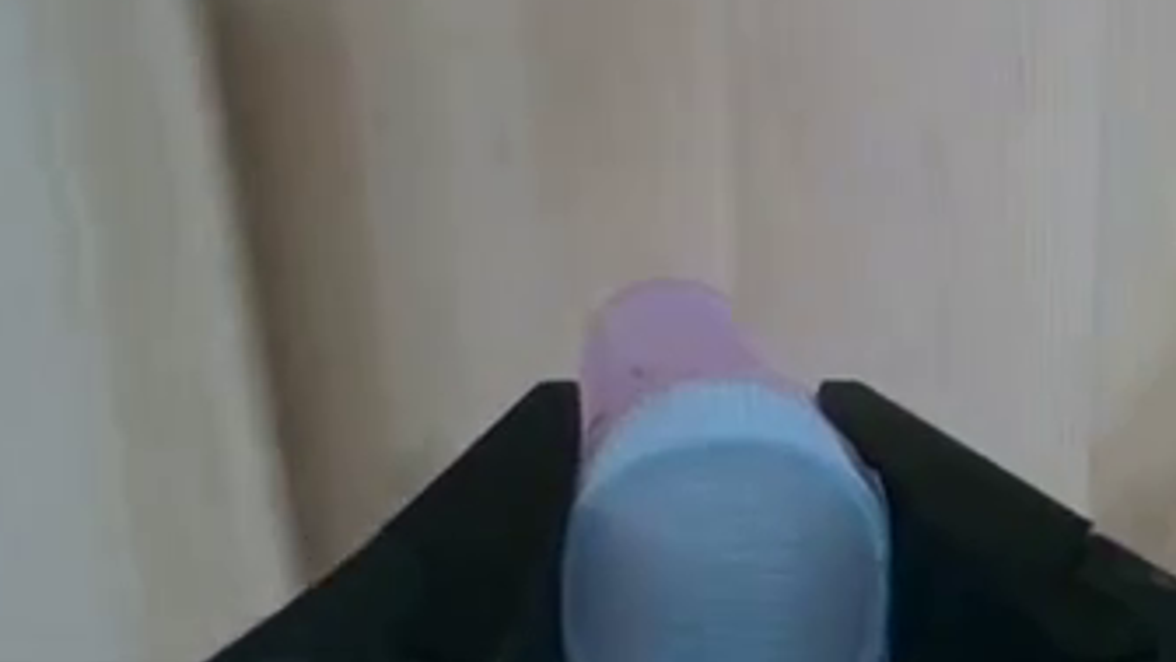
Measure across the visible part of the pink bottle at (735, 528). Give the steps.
Physical span ~ 2.2 cm
Opposite edges: (572, 528), (887, 528)
Apparent span = 887 - 572 = 315 px
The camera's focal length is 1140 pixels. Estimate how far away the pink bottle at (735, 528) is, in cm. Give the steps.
Distance = focal length * physical span / apparent span = 1140 * 2.2 / 315 = 8.0 cm
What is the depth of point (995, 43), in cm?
27.9
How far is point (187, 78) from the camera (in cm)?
24.0
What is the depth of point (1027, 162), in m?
0.286
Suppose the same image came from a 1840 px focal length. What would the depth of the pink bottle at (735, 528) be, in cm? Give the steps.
Distance = focal length * physical span / apparent span = 1840 * 2.2 / 315 = 12.9 cm
